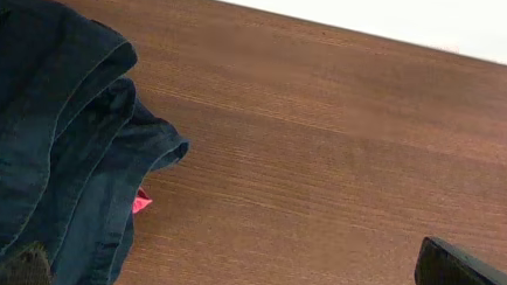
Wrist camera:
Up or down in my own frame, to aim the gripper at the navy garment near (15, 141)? down
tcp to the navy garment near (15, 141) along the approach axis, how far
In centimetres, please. 13.2 centimetres
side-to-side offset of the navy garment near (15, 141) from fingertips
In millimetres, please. 135 millimetres left
